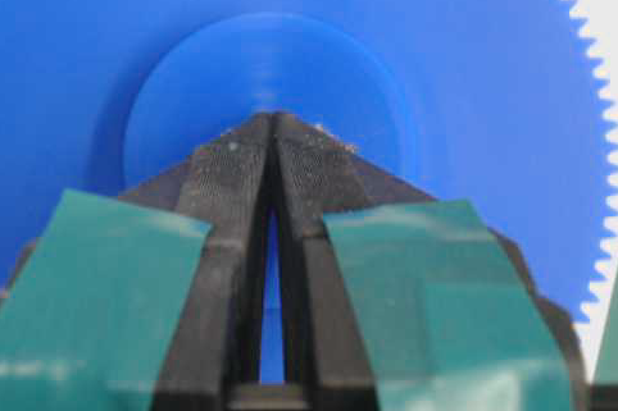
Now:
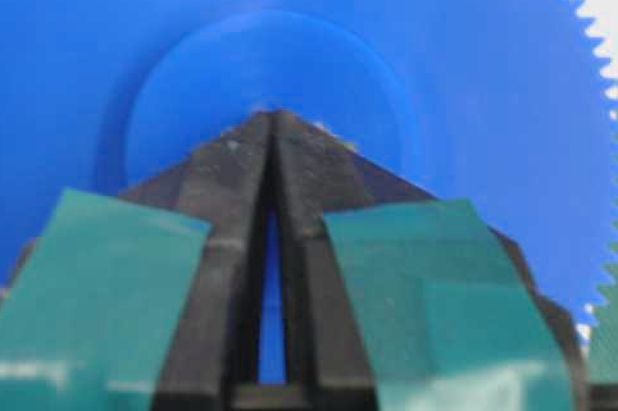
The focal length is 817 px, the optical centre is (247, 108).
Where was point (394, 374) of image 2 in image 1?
on the gripper
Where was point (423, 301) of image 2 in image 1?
on the gripper
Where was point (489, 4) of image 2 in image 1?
out of view
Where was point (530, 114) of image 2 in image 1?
out of view
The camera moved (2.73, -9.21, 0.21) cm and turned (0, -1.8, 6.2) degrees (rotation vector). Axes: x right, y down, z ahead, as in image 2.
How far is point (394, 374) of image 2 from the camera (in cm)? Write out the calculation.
In image 1: it moves with the camera, so can't triangulate
Estimated depth ≈ 6.4 cm
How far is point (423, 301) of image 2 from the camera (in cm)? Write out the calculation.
In image 1: it moves with the camera, so can't triangulate
Estimated depth ≈ 7.3 cm
